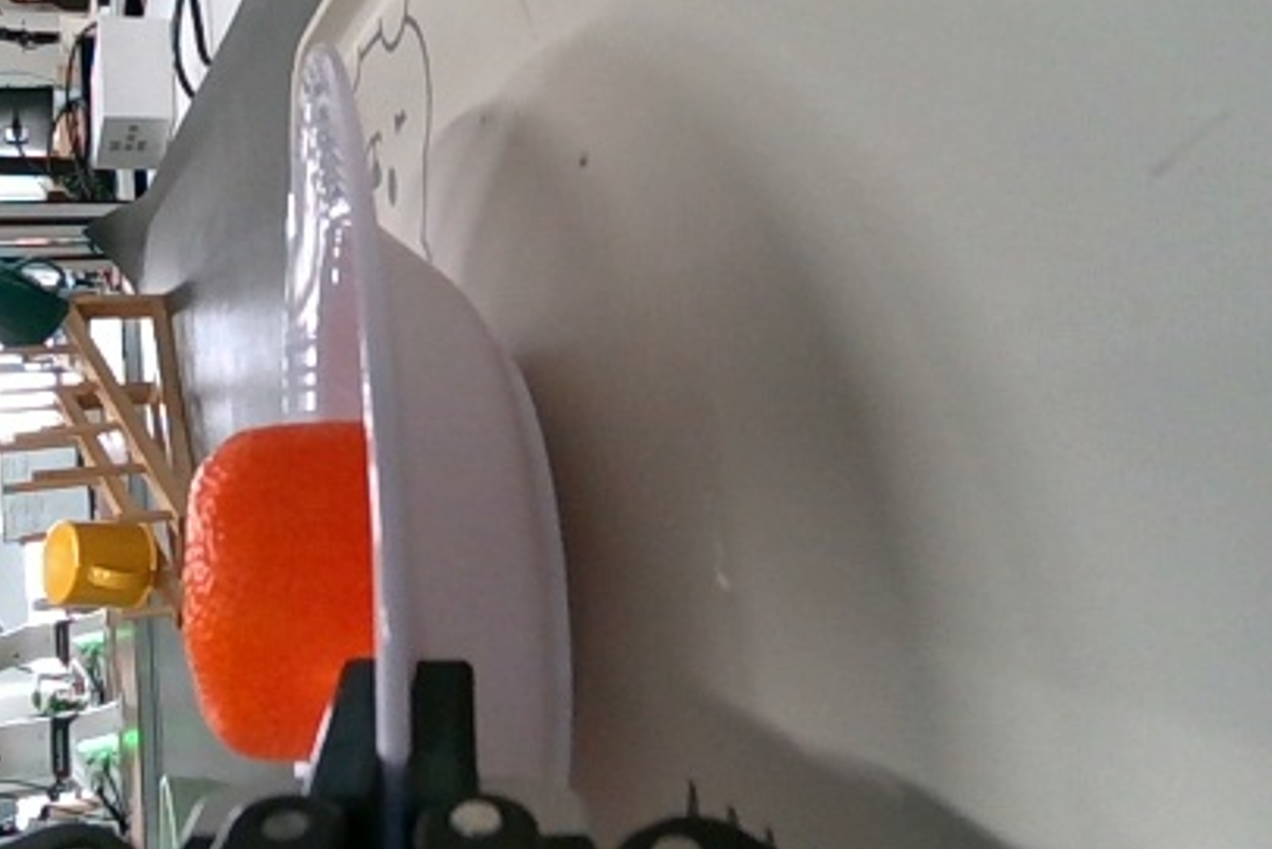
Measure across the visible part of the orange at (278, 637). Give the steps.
Actual span: about 5.7 cm
Opposite edges: (272, 429), (282, 760)
Span in the image = sqrt((282 - 272)^2 + (760 - 429)^2) = 331 px
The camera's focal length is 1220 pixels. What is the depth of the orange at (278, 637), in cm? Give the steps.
Distance = focal length * actual span / span in the image = 1220 * 5.7 / 331 = 21.0 cm
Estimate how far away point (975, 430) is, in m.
0.120
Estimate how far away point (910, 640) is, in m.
0.130
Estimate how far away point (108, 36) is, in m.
1.102
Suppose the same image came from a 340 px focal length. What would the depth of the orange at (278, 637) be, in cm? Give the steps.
Distance = focal length * actual span / span in the image = 340 * 5.7 / 331 = 5.9 cm
